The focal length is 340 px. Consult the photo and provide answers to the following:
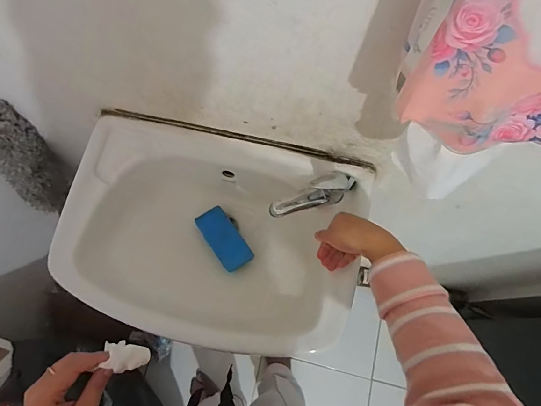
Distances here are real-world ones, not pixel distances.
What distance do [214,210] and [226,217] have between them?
0.092 feet

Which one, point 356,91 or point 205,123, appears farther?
point 205,123

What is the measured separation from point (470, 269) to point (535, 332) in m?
0.213

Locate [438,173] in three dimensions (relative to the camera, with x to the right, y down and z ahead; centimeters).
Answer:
(16.5, -2.8, 34.9)

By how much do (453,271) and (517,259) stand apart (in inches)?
6.98

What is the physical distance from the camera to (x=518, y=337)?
3.159 ft

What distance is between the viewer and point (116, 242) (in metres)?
0.606

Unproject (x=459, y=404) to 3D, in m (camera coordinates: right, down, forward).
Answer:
(0.161, 0.173, 0.293)

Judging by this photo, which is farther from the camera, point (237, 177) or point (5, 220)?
point (5, 220)

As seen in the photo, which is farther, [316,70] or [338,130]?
[338,130]

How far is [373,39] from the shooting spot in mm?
357

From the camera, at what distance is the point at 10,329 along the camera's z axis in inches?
37.81

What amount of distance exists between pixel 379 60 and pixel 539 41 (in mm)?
171

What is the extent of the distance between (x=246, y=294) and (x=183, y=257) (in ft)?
0.465

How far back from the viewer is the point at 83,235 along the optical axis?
57.6 centimetres

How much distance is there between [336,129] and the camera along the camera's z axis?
1.701 ft

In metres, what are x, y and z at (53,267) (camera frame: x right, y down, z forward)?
(-0.369, 0.109, 0.547)

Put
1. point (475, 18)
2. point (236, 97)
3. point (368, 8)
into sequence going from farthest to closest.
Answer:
1. point (236, 97)
2. point (368, 8)
3. point (475, 18)

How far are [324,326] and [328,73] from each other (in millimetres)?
363

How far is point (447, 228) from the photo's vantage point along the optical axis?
0.753 meters

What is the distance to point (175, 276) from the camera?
2.104ft

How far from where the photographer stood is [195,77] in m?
0.472

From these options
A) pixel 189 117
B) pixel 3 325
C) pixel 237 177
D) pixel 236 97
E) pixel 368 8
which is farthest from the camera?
pixel 3 325
